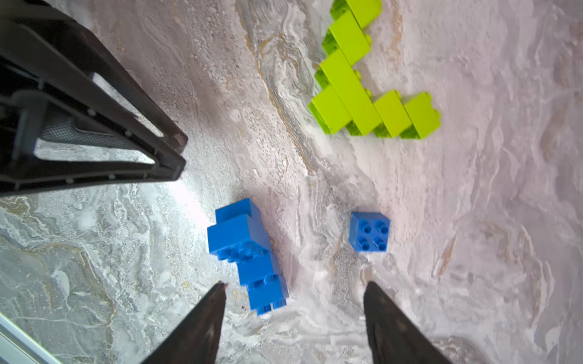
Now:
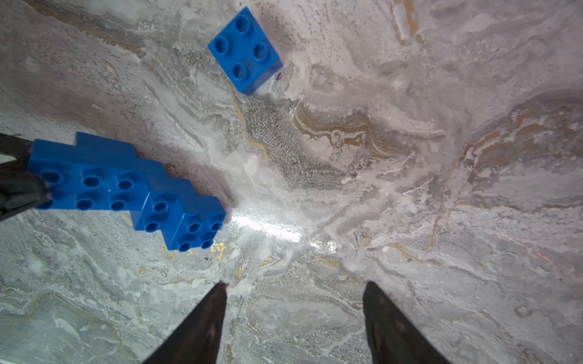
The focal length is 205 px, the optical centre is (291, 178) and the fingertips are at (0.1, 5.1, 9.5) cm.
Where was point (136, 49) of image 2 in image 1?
[310, 169]
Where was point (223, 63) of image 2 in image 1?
[359, 232]
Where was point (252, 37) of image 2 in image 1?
[382, 235]
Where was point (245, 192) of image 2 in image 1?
[304, 286]
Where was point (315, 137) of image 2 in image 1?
[364, 286]
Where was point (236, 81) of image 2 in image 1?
[357, 244]
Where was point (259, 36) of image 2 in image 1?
[385, 238]
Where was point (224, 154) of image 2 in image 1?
[310, 258]
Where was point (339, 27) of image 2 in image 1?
[413, 247]
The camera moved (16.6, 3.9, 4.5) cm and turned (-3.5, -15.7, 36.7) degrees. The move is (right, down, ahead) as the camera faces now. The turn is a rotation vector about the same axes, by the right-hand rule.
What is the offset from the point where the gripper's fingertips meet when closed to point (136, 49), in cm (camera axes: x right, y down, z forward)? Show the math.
Same point in image 1: (310, 169)
Lens distortion: small
Without the rotation = (310, 169) rotated by (3.5, 15.7, -36.7) degrees = (352, 128)
Shift in x = 352 - 136 = 216 px
Pixels from centre = 352 - 291 = 61 px
Depth = (focal length × move right - pixels from centre × move ahead) / shift = (205 × 16.6 - 61 × 4.5) / 216 = (3403 - 274.5) / 216 = 3128.5 / 216 = 14.5 cm
Right of the camera ≈ -11.1 cm
Down from the camera ≈ -8.5 cm
From the fingertips = (right, down, depth) - fingertips = (-11.1, -8.5, 14.5) - (0.1, 5.1, 9.5) = (-11.2, -13.6, 5.0) cm
Would the fingertips close on that exact spot? no
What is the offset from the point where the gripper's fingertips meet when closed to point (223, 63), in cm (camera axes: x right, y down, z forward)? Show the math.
Same point in image 1: (359, 232)
Lens distortion: small
Without the rotation = (359, 232) rotated by (3.5, 15.7, -36.7) degrees = (444, 149)
Shift in x = 444 - 223 = 221 px
Pixels from centre = 444 - 291 = 153 px
Depth = (focal length × move right - pixels from centre × move ahead) / shift = (205 × 16.6 - 153 × 4.5) / 221 = (3403 - 688.5) / 221 = 2714.5 / 221 = 12.3 cm
Right of the camera ≈ -4.1 cm
Down from the camera ≈ -6.4 cm
From the fingertips = (right, down, depth) - fingertips = (-4.1, -6.4, 12.3) - (0.1, 5.1, 9.5) = (-4.2, -11.5, 2.8) cm
Would the fingertips close on that exact spot? no
